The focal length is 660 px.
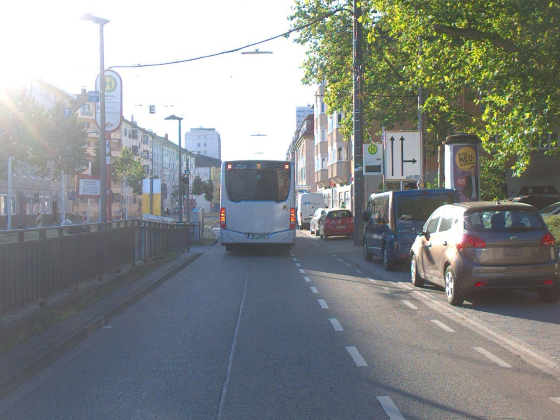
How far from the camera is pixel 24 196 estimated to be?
5765 cm

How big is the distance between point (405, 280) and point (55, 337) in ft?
28.9

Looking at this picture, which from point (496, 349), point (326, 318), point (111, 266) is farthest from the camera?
point (111, 266)

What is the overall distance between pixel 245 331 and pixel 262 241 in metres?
13.2

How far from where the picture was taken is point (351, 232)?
107ft

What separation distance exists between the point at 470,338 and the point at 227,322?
3182 mm

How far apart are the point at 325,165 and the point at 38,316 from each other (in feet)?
205

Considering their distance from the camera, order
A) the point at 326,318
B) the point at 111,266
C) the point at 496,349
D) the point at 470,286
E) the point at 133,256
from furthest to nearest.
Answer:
the point at 133,256 → the point at 111,266 → the point at 470,286 → the point at 326,318 → the point at 496,349

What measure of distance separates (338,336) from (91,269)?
14.2ft

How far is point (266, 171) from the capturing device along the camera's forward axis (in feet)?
70.8

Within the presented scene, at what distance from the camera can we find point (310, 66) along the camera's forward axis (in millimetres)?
37313

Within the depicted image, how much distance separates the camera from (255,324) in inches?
352

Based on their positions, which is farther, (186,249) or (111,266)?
(186,249)

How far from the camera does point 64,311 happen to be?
847 cm

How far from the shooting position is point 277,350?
732cm

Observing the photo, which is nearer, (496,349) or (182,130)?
(496,349)

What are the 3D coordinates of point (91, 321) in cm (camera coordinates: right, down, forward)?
(-240, 135, 840)

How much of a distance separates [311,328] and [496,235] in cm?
359

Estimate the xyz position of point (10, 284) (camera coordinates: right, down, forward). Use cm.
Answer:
(-286, 76, 703)

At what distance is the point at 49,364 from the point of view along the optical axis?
641 cm

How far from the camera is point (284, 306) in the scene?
10.6m

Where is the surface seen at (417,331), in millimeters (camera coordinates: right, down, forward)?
(1763, 1491, 8503)

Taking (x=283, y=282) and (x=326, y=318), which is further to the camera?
(x=283, y=282)
